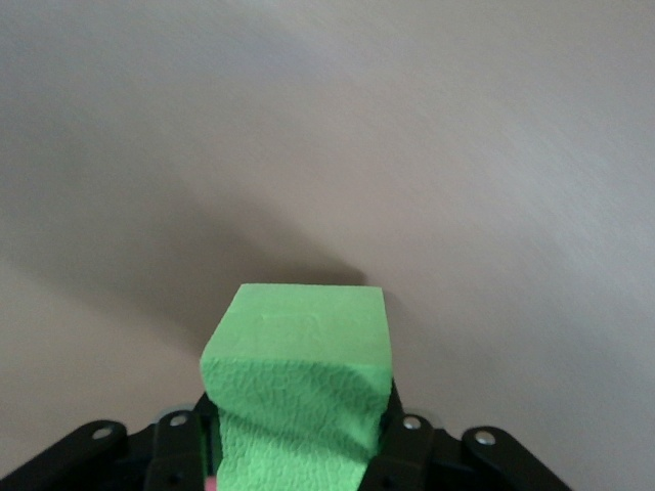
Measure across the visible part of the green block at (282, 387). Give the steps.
Actual size ≈ 5.8 cm
Endpoints: (205, 387), (390, 387)
Size in the image = 390 - 205 = 185 px
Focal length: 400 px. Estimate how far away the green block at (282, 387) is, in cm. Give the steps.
Distance from the camera = focal length * actual size / size in the image = 400 * 5.8 / 185 = 12.5 cm
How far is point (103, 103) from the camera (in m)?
0.17
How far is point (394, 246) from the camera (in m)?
0.17
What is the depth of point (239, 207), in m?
0.18
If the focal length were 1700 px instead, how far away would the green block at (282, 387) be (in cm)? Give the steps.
Distance from the camera = focal length * actual size / size in the image = 1700 * 5.8 / 185 = 53.3 cm
